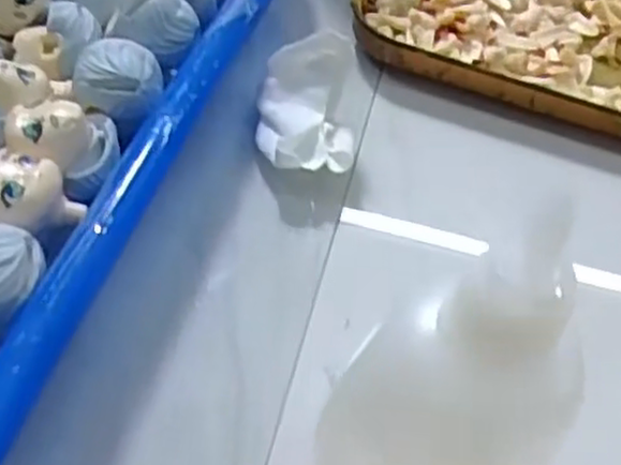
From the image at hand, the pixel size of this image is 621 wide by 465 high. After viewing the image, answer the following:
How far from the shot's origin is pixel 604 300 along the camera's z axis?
0.696 feet

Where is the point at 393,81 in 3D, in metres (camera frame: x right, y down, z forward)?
(0.027, -0.050, 0.256)

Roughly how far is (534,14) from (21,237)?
0.621 ft

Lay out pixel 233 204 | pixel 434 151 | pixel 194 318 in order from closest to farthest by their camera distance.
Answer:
pixel 194 318 → pixel 233 204 → pixel 434 151

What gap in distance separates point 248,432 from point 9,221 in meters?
0.071

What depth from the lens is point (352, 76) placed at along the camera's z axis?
0.254 meters

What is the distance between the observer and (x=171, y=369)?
0.180m

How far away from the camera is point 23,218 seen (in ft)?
0.551

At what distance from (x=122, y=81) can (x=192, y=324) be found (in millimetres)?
64

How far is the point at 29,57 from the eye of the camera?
0.205 meters

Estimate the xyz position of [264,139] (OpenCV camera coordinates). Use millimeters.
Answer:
(-13, -27, 222)

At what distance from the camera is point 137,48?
0.663ft

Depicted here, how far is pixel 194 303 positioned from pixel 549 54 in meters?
0.149

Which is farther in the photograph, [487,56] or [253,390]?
[487,56]

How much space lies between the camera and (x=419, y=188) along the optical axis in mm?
230

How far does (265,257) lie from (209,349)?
0.032 meters

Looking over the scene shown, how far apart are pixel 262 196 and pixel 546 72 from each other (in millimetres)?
103

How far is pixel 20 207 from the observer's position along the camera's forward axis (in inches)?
6.60

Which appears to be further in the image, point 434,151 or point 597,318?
point 434,151

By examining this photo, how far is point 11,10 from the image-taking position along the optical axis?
21.2cm

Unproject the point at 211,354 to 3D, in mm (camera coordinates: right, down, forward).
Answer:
(-24, 29, 186)

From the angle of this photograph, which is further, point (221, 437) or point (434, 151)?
point (434, 151)

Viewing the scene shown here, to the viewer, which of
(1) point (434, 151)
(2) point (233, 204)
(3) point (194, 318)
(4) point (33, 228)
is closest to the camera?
(4) point (33, 228)
